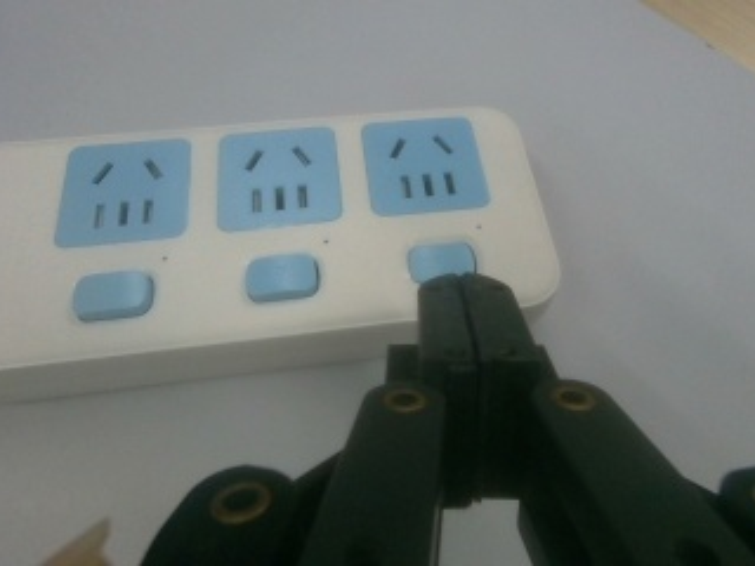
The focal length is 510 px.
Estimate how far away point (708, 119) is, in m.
0.210
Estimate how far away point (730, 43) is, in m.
0.259
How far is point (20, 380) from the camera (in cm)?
12.9
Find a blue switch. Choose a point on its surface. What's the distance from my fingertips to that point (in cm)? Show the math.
Where the fingertips would meet: pixel (455, 312), depth: about 11.2 cm
Blue switch: pixel (442, 258), depth: about 14.0 cm
Forward = object depth - fingertip depth = 14.0 - 11.2 = 2.8 cm
Right of the fingertips: about -0.1 cm
Down from the fingertips: about -1.3 cm
Distance = sqrt(forward^2 + right^2 + down^2) = sqrt(2.8^2 + (-0.1)^2 + (-1.3)^2) = 3.1 cm
